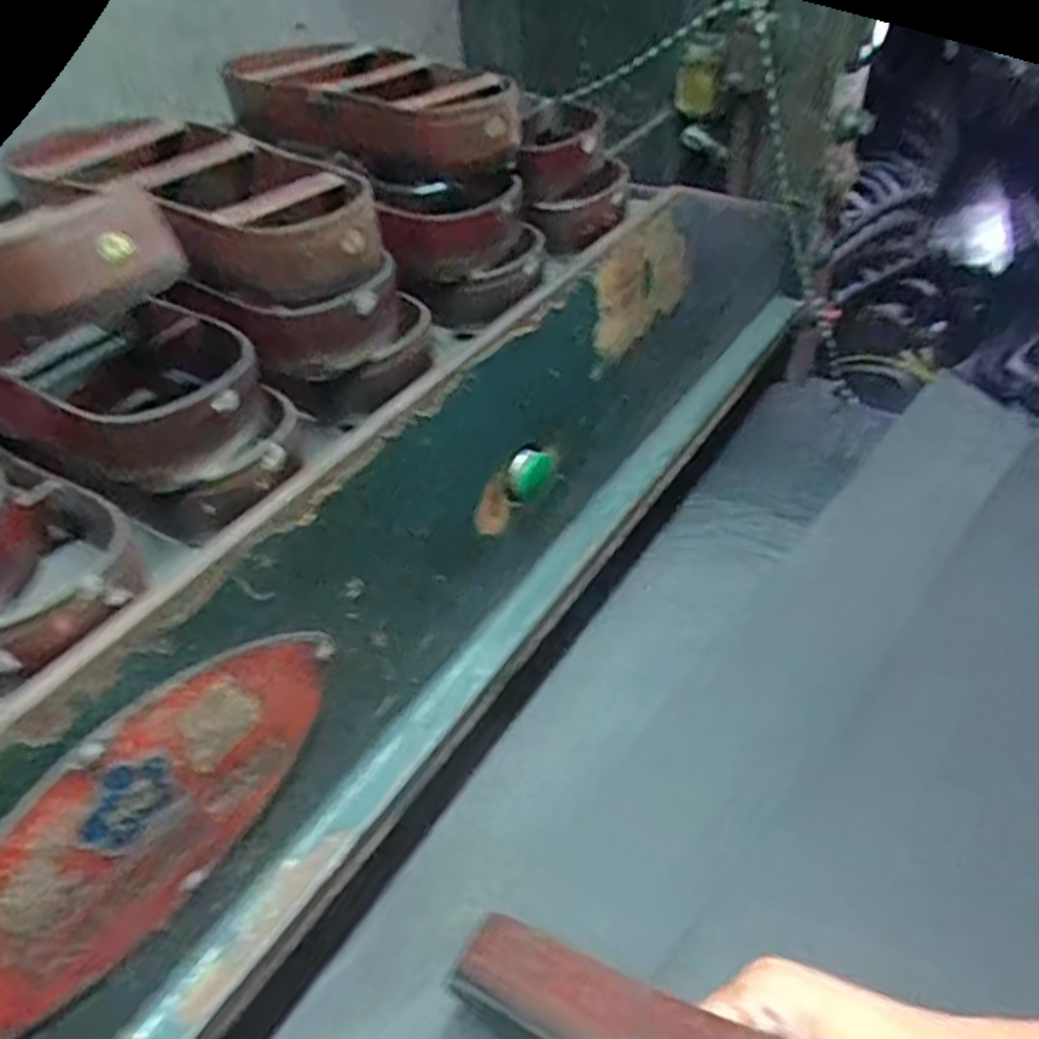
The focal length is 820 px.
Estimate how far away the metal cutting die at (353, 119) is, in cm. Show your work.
Edges: (221, 73), (519, 144)
Physical span ≈ 20.8 cm
Span in pixels = sqrt((519 - 221)^2 + (144 - 73)^2) = 306 px
Depth = focal length * physical span / span in pixels = 820 * 20.8 / 306 = 55.7 cm
